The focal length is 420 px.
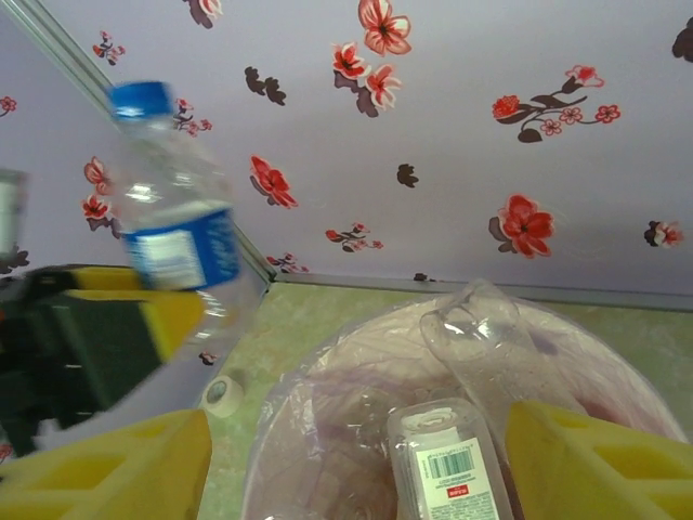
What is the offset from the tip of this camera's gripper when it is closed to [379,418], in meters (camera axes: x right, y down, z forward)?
(0.025, 0.104, 0.281)

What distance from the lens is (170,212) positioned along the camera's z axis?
0.224 meters

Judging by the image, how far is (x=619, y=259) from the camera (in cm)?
54.4

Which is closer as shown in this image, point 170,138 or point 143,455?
point 143,455

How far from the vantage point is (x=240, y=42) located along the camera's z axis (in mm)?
539

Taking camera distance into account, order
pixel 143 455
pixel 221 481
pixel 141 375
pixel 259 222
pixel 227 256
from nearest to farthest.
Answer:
pixel 143 455 → pixel 141 375 → pixel 227 256 → pixel 221 481 → pixel 259 222

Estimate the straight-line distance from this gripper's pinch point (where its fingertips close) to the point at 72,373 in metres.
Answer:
0.175

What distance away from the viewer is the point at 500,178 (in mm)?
530

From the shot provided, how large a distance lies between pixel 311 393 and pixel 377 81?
0.367m

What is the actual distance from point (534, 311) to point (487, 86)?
0.917 ft

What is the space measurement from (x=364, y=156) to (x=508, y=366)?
1.313 ft

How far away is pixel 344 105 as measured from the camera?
547 millimetres

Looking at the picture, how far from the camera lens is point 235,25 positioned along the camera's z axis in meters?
0.522

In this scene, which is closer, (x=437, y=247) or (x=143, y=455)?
(x=143, y=455)

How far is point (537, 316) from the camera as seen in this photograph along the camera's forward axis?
0.275m

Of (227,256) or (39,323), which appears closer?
(39,323)

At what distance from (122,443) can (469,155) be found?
0.516m

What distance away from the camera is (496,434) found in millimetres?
270

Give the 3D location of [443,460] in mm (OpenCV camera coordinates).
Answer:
(56, 119, 249)

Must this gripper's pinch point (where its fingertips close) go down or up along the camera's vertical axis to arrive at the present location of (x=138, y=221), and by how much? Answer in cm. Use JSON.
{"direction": "up", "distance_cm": 5.7}

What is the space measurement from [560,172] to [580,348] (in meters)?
0.297

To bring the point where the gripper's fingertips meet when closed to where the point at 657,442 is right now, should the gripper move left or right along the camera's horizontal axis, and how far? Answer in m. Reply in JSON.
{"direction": "right", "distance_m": 0.050}

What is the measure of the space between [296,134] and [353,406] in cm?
42.1

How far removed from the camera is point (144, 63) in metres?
0.646

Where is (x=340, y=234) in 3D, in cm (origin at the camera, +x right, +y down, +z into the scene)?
(-1.7, -4.8, 77.7)

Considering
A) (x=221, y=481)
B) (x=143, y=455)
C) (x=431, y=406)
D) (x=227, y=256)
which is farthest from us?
(x=221, y=481)

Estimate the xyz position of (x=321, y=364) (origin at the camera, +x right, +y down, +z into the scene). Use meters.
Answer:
(-0.023, 0.082, 0.334)
